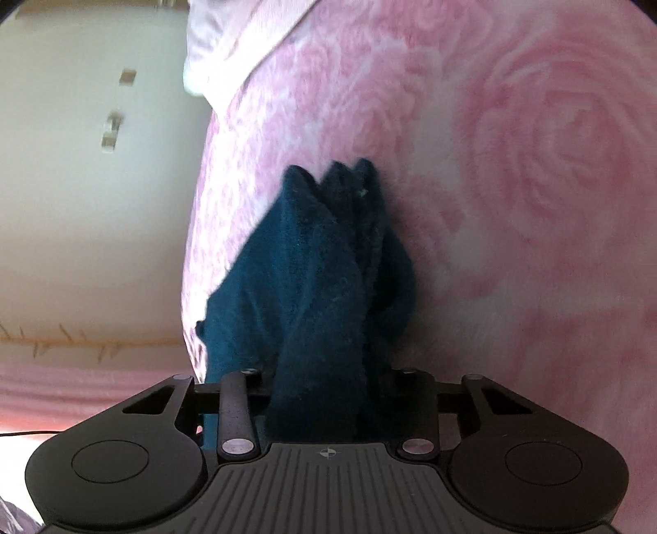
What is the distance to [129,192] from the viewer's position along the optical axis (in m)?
1.37

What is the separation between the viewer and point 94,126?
113.8 cm

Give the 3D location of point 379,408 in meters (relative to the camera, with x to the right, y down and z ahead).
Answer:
(0.018, 0.042, 0.102)

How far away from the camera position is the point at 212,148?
2.112 feet

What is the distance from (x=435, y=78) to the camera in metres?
0.14

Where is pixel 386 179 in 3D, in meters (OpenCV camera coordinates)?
(0.034, -0.064, 0.174)

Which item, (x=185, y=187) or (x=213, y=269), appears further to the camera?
(x=185, y=187)

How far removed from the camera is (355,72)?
7.83 inches

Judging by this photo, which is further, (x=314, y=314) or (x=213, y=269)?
(x=213, y=269)

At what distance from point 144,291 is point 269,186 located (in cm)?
160.7

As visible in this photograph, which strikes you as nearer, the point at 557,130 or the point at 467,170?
the point at 557,130

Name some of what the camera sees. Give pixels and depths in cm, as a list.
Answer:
- rose-patterned blanket (534,164): 10.0 cm
- cream wall (82,205): 124.5 cm

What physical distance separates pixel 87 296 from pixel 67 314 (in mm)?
202

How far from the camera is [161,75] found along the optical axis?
1215 millimetres

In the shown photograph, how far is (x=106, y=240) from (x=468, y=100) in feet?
5.96

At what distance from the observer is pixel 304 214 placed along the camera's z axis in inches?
5.35

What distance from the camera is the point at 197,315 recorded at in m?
0.64

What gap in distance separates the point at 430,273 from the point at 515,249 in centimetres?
4.6
